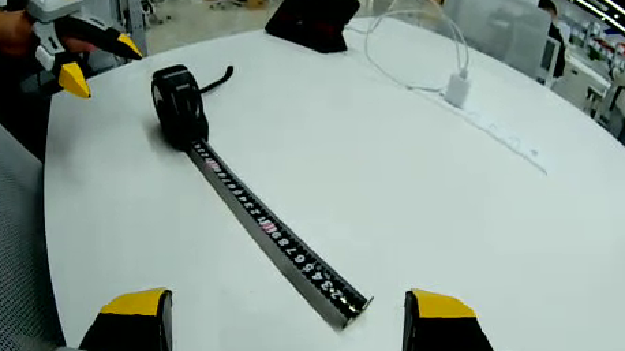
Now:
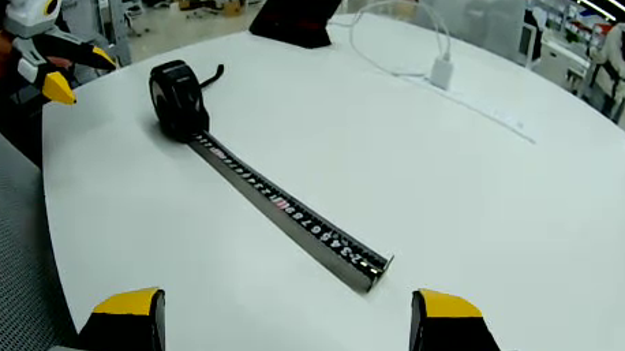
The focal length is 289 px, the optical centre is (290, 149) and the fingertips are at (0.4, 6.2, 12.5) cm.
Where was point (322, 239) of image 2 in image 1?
[304, 270]
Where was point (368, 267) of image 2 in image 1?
[347, 304]
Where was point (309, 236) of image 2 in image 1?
[291, 266]
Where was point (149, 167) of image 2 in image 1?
[146, 172]
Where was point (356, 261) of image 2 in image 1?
[336, 297]
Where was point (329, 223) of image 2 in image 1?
[314, 253]
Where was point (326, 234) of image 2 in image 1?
[309, 264]
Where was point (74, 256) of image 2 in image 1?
[67, 259]
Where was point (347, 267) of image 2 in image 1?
[325, 302]
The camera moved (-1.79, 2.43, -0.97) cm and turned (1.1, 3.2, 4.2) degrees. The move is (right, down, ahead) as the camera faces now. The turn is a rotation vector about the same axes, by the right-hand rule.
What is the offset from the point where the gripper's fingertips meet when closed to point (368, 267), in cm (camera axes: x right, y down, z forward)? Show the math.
In image 1: (347, 304)
Lens distortion: too large to triangulate
Depth by eye ≈ 18.5 cm
Right of the camera ≈ 5.5 cm
Down from the camera ≈ 8.2 cm
Offset = (right, down, depth) - fingertips = (5.5, 8.2, 18.5) - (0.4, 6.2, 12.5) = (5.1, 2.0, 6.0) cm
Between the fingers? no
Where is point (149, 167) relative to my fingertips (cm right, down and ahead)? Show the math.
In image 1: (146, 172)
Lens distortion: too large to triangulate
Depth by eye ≈ 28.5 cm
Right of the camera ≈ -15.2 cm
Down from the camera ≈ 1.9 cm
Offset = (right, down, depth) - fingertips = (-15.2, 1.9, 28.5) - (0.4, 6.2, 12.5) = (-15.6, -4.3, 16.0) cm
Between the fingers? no
